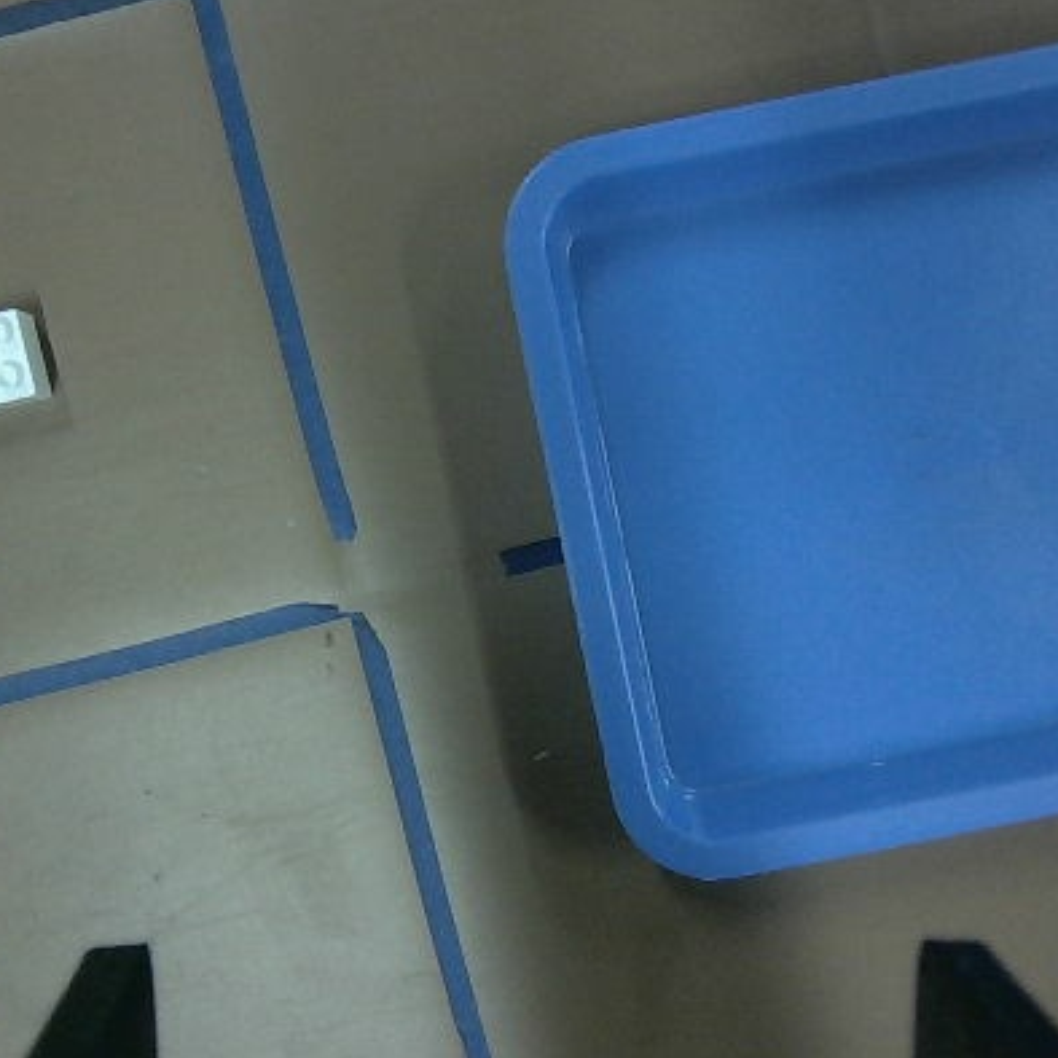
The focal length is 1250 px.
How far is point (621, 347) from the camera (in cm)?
46.3
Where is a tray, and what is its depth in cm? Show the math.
Pixel: (911, 363)
Edges: (890, 78), (1033, 816)
Size in the image = sqrt((1033 - 890)**2 + (816 - 78)**2) = 752 px
Real size ~ 26.4 cm
Distance = focal length * real size / size in the image = 1250 * 26.4 / 752 = 43.9 cm
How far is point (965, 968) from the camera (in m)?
0.135
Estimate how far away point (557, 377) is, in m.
0.434
